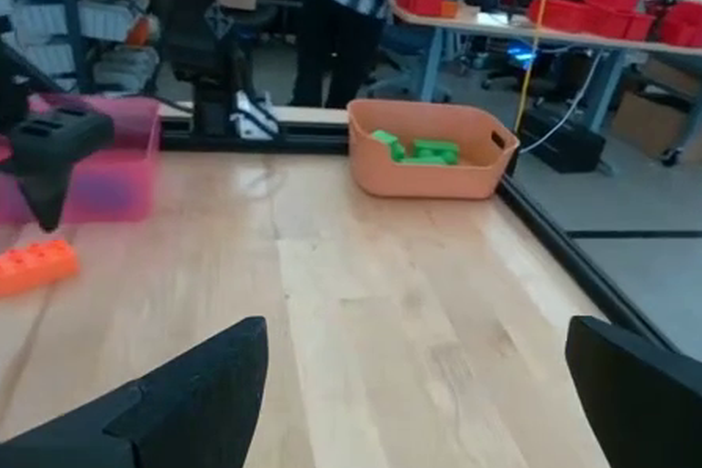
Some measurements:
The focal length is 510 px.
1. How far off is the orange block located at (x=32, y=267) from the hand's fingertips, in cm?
40.1
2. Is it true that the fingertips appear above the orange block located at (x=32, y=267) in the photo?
no
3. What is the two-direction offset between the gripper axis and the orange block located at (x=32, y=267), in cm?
27.8 to the left, 9.9 down
